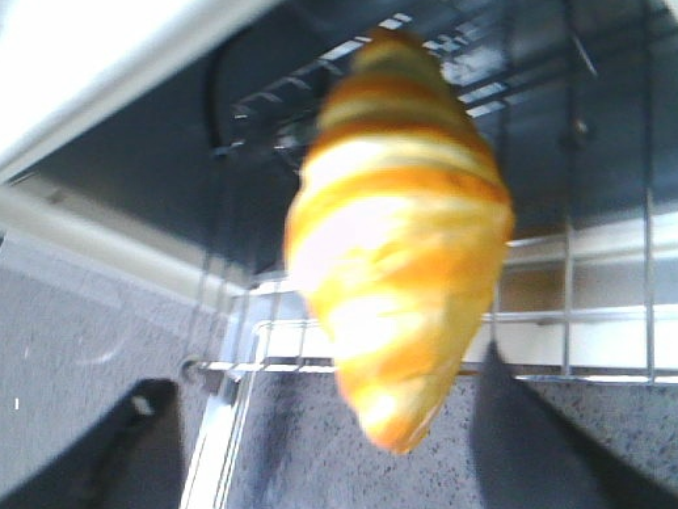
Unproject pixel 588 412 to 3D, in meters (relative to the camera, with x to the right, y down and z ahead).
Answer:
(0.095, 0.060, 0.253)

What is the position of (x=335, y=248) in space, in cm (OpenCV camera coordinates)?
(-0.1, -0.2, 20.1)

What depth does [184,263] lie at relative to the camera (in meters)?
0.336

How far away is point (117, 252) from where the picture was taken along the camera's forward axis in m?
0.317

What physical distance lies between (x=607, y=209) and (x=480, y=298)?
3.26 inches

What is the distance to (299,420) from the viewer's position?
36.1cm

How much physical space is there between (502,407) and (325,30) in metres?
0.367

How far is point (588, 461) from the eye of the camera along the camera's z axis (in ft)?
0.272

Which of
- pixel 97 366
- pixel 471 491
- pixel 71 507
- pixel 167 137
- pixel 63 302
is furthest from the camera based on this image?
pixel 63 302

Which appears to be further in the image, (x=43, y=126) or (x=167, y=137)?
(x=167, y=137)

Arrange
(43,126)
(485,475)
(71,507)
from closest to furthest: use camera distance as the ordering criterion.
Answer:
(71,507)
(485,475)
(43,126)

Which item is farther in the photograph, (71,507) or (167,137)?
(167,137)

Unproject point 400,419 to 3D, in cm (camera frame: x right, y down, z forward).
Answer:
(1.9, 5.0, 19.8)

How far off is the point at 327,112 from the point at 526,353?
11.5 centimetres

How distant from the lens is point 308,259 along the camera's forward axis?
0.212m

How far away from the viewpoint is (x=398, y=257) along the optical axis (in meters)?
0.190

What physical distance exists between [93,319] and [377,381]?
1.630 feet

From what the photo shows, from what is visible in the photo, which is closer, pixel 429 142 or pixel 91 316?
pixel 429 142

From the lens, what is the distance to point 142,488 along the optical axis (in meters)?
0.101

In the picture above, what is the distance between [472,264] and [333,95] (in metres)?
0.089

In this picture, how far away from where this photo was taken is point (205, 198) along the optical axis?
35.3cm

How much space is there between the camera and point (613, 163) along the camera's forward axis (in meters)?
0.263
